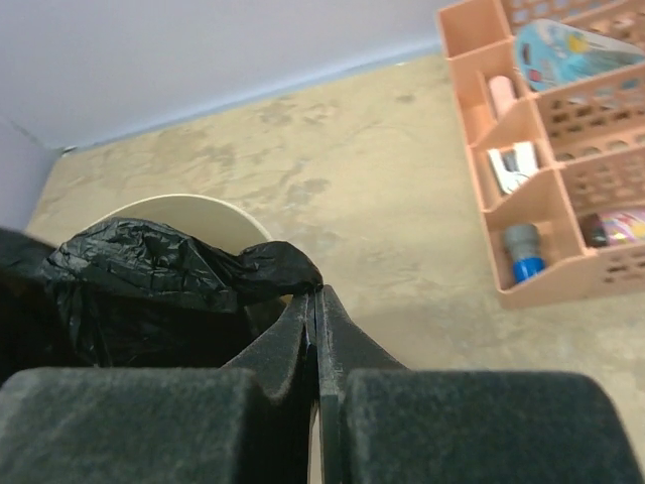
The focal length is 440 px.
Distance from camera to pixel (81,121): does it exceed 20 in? yep
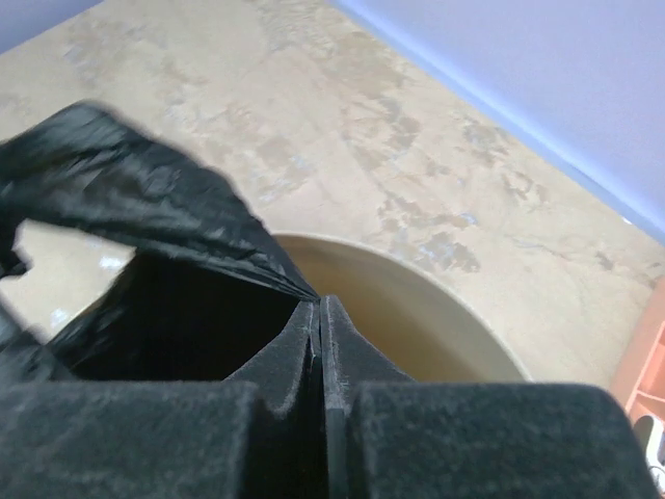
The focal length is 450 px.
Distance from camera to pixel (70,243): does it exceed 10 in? yep
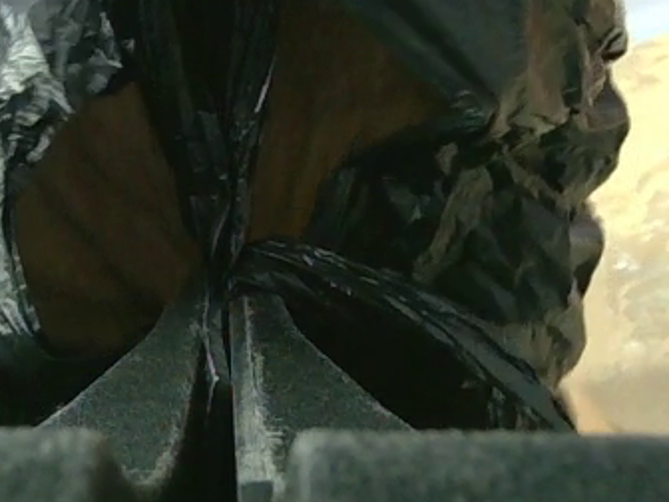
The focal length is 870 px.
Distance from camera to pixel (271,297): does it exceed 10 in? nope
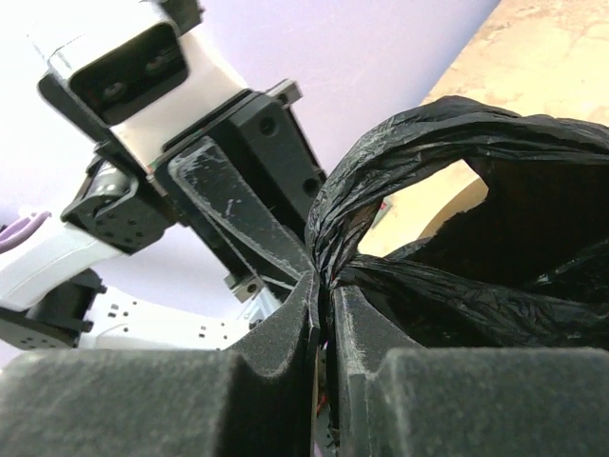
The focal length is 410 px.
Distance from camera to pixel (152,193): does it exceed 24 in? nope
